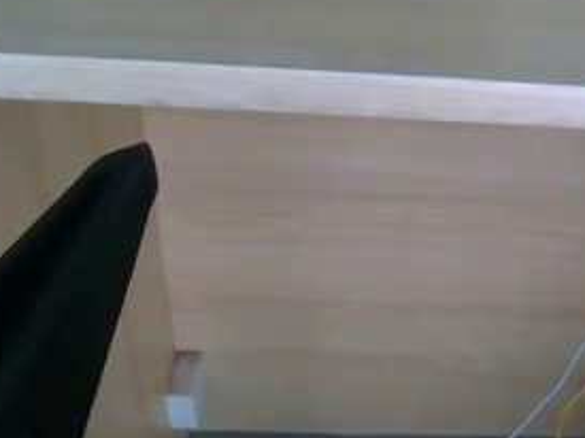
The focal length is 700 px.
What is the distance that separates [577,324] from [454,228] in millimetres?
265

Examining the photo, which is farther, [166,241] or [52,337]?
[166,241]

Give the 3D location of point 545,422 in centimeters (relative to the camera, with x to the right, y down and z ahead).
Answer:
(39.9, 32.1, 106.4)

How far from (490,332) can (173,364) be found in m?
0.441

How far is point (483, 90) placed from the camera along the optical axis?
24.5cm

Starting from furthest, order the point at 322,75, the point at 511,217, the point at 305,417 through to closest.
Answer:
the point at 305,417 → the point at 511,217 → the point at 322,75

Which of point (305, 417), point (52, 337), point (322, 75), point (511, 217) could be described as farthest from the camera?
point (305, 417)

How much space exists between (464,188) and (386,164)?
10.1 cm

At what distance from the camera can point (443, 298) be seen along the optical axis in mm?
921

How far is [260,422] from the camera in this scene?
111.9 centimetres

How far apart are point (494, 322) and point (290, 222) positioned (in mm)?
332

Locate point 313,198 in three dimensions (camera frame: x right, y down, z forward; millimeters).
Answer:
(27, -23, 817)

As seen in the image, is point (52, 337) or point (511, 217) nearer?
point (52, 337)

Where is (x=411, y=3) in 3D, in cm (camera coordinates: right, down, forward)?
(5.4, -9.7, 30.5)

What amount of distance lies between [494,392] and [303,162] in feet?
1.707

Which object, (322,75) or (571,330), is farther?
(571,330)

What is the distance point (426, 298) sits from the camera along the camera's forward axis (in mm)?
922

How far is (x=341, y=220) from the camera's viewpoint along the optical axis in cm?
83.8

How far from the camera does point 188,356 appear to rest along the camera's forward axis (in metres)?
0.989

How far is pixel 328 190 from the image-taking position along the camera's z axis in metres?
0.809

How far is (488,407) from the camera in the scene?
107.7 cm

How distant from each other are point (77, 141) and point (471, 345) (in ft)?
2.082

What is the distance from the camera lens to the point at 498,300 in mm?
920
